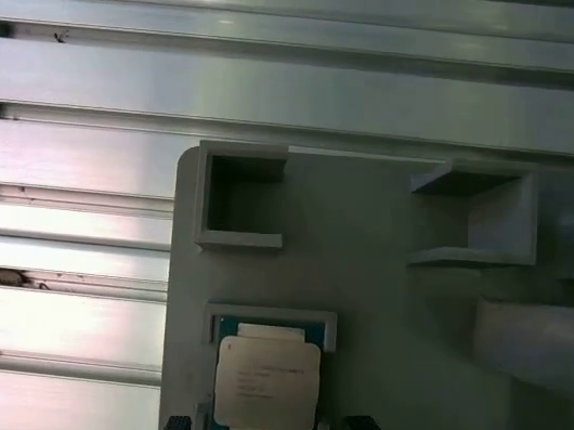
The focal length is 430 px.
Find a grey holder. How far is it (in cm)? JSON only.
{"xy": [232, 167], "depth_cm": 17.7}
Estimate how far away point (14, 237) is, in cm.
20.5
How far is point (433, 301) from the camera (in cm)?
19.4
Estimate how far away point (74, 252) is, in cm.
20.4
